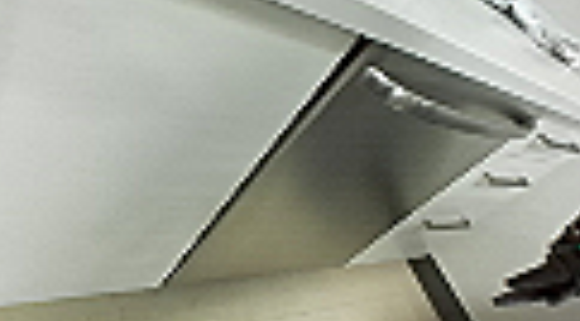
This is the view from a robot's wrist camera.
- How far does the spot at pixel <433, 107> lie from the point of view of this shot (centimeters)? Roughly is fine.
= 66
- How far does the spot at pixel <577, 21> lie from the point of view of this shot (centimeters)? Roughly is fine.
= 135
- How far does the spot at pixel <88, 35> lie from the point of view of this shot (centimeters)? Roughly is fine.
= 43
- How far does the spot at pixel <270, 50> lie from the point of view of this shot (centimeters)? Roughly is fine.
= 52
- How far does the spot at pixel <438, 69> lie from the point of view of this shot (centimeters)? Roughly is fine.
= 64
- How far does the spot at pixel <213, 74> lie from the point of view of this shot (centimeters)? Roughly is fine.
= 52
